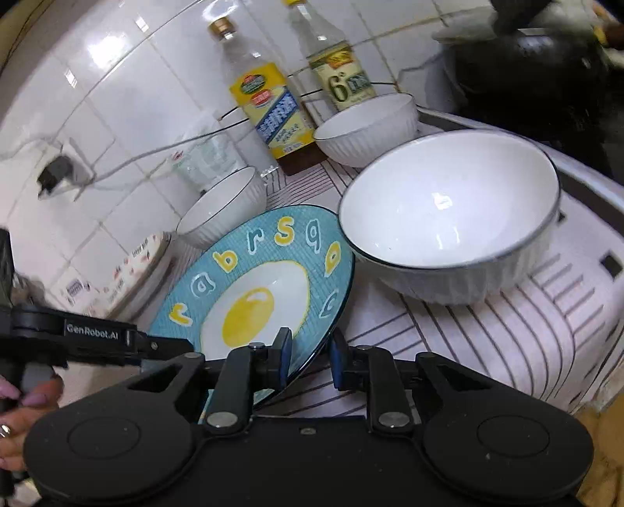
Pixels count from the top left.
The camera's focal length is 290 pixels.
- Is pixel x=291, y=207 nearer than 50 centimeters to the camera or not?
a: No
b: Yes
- b
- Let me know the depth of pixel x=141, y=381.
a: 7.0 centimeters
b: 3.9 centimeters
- a
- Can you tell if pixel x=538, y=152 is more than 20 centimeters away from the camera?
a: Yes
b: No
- b
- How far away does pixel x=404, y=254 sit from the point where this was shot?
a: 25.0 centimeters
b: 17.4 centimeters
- b
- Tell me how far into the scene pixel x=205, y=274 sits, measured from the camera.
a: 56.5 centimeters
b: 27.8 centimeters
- b
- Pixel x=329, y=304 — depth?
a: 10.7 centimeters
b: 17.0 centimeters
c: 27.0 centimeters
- b
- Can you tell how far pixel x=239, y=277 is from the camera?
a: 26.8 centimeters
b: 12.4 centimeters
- a
